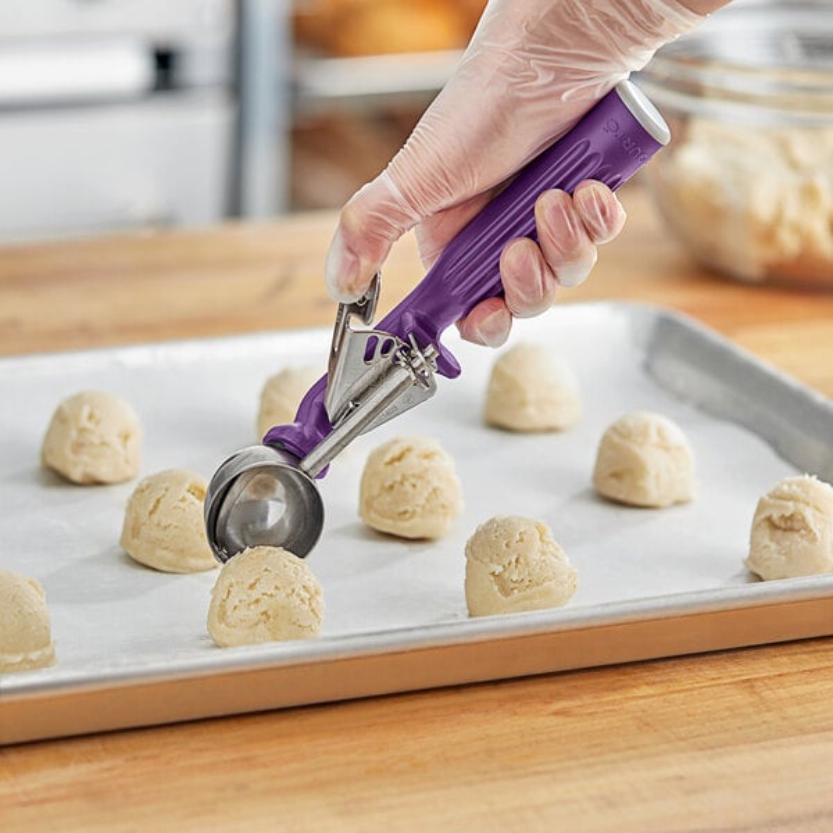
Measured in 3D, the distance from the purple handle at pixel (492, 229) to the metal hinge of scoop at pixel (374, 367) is 0.063 m.
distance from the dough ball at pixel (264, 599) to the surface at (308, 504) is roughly 0.065 m
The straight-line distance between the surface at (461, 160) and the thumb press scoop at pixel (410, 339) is 0.066 m.
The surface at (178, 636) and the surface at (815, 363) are 0.403 m apart.
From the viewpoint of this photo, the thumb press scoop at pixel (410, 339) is 0.789 m away.
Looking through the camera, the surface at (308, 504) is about 0.818 m away.
